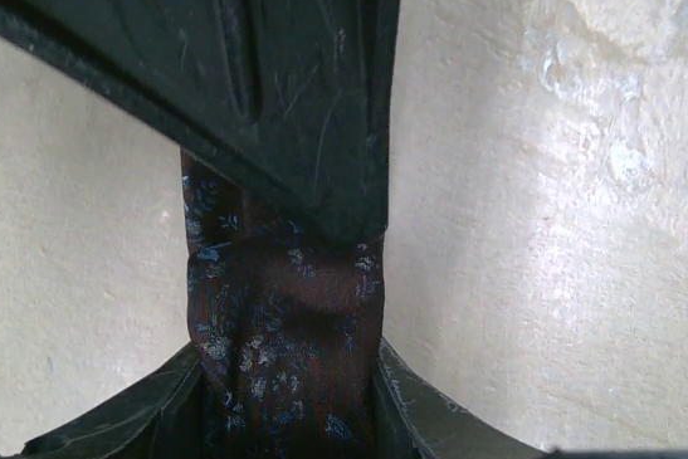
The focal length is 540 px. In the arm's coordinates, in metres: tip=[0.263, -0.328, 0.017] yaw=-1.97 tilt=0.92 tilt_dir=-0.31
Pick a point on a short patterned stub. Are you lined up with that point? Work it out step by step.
Short patterned stub: at (283, 291)
Where the gripper would land, going straight down: (295, 338)
Gap right in the picture: about 0.003 m
Gap up in the picture: about 0.013 m
Picture right, in the arm's axes = (cos(yaw), sin(yaw)) = (cos(-1.97), sin(-1.97)) = (-0.389, -0.921)
Picture up, in the arm's axes = (-sin(yaw), cos(yaw)) = (0.921, -0.389)
Move = gap right * picture right + gap up * picture up = 0.003 * (-0.389, -0.921) + 0.013 * (0.921, -0.389) = (0.011, -0.008) m
Target = tip + move = (0.263, -0.328) + (0.011, -0.008) = (0.274, -0.336) m
Length of the move = sqrt(0.011^2 + (-0.008)^2) = 0.014 m
Lined up (within 0.02 m)? 0.014 < 0.02, so yes
